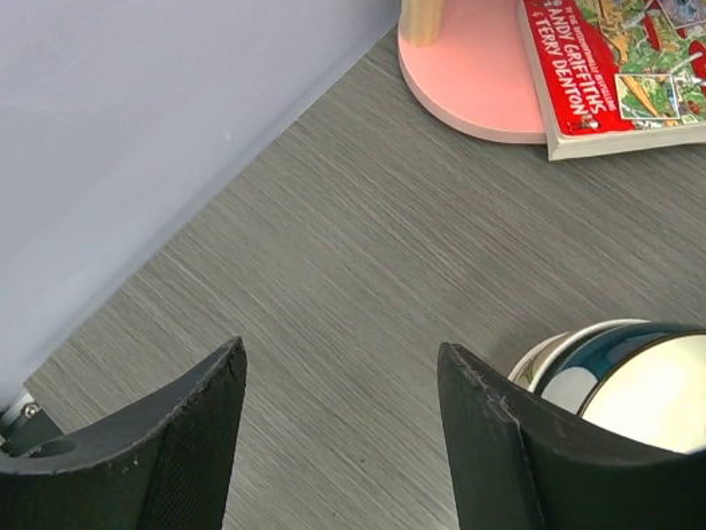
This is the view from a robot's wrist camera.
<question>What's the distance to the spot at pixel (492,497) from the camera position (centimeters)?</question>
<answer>9.5 centimeters</answer>
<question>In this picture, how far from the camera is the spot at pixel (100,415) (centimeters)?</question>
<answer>35.4 centimeters</answer>
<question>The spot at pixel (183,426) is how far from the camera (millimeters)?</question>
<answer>90 millimeters</answer>
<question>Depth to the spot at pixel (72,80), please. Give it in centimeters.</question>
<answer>28.1 centimeters</answer>
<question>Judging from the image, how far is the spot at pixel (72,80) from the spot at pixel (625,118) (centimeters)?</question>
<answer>33.7 centimeters</answer>
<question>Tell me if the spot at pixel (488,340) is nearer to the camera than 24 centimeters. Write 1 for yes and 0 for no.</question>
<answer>0</answer>
